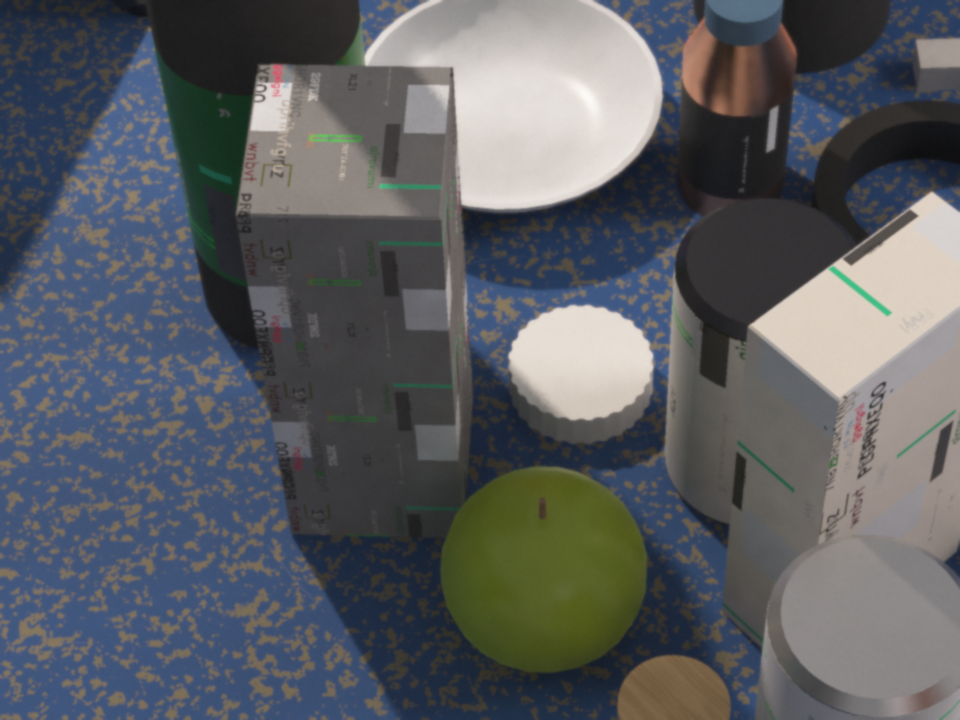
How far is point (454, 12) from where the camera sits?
3.446 ft

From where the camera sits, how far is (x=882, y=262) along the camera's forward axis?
2.504ft

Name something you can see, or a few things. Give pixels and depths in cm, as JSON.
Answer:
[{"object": "bottle", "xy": [735, 105], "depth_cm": 94.5}, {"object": "box", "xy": [360, 294], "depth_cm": 79.4}]

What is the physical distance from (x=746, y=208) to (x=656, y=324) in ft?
0.435

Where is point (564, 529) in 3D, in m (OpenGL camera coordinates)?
(0.029, -0.059, -0.831)

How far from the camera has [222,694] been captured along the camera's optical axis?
34.35 inches

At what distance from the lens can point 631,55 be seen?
103.1 centimetres

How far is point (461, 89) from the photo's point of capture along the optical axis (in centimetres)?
104.7

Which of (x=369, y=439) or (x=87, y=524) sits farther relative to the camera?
(x=87, y=524)

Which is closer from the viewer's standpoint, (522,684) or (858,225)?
(522,684)

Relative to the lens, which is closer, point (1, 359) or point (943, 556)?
point (943, 556)

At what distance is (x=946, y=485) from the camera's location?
0.845 metres

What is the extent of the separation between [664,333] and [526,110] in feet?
0.435

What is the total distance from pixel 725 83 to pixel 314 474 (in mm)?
226

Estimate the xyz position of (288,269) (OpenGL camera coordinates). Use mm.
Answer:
(-63, 30, -786)

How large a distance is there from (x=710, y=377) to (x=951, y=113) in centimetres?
22.7

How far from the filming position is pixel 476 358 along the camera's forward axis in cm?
96.2

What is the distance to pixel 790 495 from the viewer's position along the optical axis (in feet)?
2.595
